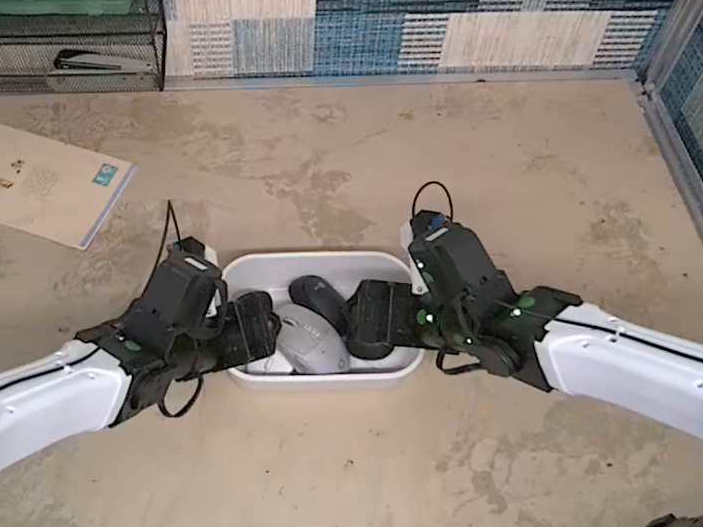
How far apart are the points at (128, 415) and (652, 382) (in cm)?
41.5
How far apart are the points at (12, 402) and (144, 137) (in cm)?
67.7
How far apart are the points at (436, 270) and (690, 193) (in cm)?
63.0
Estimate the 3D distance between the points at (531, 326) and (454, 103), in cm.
62.3
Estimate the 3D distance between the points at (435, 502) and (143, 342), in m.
0.386
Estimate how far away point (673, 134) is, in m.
1.213
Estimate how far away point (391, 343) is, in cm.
79.0
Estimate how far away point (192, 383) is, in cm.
78.1
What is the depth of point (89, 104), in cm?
120.2
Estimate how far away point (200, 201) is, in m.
1.084
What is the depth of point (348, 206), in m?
1.077
